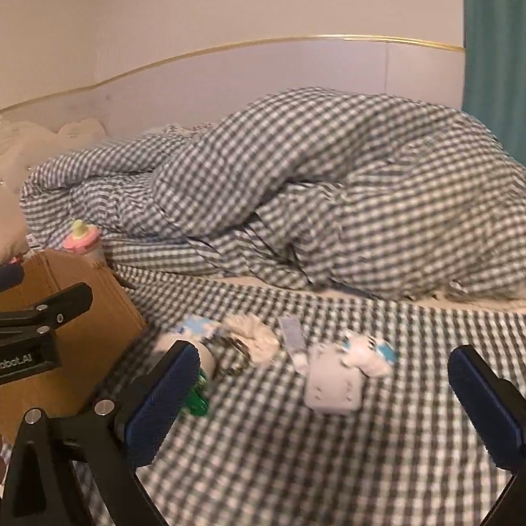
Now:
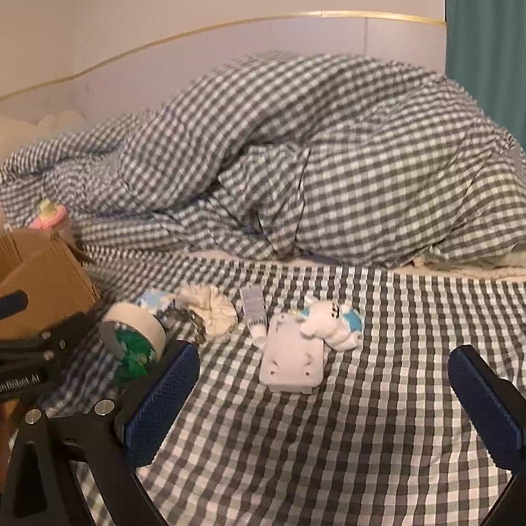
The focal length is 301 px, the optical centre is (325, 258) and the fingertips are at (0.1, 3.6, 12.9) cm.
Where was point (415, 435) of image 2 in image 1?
[436, 450]
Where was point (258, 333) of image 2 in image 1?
[301, 361]
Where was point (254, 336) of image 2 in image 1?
[297, 364]
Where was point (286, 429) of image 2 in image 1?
[328, 445]
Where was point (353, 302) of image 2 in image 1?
[384, 333]
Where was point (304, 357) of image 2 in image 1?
[345, 384]
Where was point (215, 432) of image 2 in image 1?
[263, 449]
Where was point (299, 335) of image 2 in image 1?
[339, 364]
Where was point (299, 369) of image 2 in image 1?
[341, 395]
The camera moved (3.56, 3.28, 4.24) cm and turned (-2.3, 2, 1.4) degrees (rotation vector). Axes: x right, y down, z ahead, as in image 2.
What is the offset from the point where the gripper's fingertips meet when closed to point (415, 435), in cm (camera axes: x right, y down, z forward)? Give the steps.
In image 1: (436, 450)
Lens distortion: too large to triangulate
Estimated depth ≈ 23.1 cm
Right of the camera ≈ 8.1 cm
Down from the camera ≈ 16.3 cm
From the fingertips = (right, down, depth) − fingertips = (8.1, 16.3, 23.1) − (0.1, 3.6, 12.9) = (8.0, 12.7, 10.2) cm
Between the fingers? no
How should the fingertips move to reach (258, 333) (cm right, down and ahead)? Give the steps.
In image 1: (301, 361)
Lens distortion: small
With the camera's turn undone = (301, 361) rotated by (2.3, -2, -1.4) degrees = (293, 349)
Shift in x = 293 − 258 = 35 px
Pixels from centre = 293 − 325 = -32 px
Depth = (focal length × move right − pixels from centre × move ahead) / shift = (301 × 3.56 − (-32) × 4.24) / 35 = (1071.56 − (-135.68)) / 35 = 1207.24 / 35 = 34.5 cm
Right of the camera ≈ -8.0 cm
Down from the camera ≈ 9.0 cm
From the fingertips = (right, down, depth) − fingertips = (-8.0, 9.0, 34.5) − (0.1, 3.6, 12.9) = (-8.1, 5.4, 21.6) cm
Between the fingers? no
